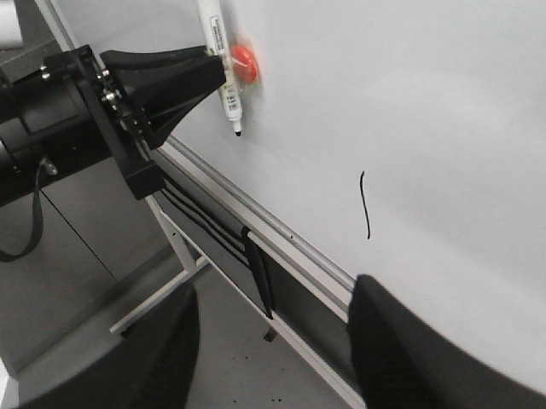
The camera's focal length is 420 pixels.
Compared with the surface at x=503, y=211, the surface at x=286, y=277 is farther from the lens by 38 cm.
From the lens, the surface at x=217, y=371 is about 121 cm away.
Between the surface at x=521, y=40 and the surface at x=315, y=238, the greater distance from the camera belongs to the surface at x=315, y=238.
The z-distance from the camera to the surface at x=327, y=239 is 39 cm.
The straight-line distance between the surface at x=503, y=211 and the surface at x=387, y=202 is 8 cm.
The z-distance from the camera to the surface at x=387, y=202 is 28 cm.
